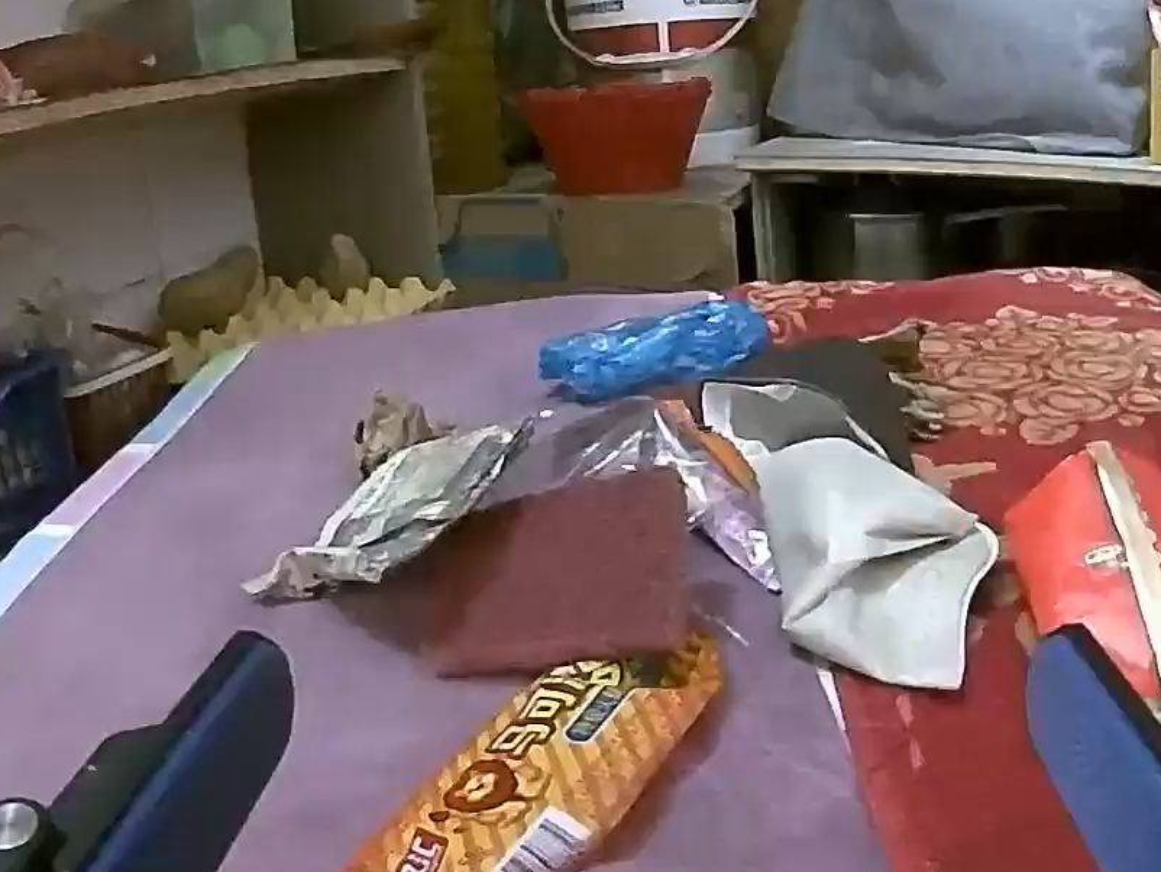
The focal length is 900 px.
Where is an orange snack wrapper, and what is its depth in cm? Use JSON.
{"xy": [578, 745], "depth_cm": 21.7}
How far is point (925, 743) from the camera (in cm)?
22.7
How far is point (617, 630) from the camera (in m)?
0.25
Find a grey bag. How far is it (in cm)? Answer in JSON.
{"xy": [980, 12], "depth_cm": 92.6}
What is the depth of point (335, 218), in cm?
101.0
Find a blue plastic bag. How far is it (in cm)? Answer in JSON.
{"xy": [594, 365], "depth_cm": 47.4}
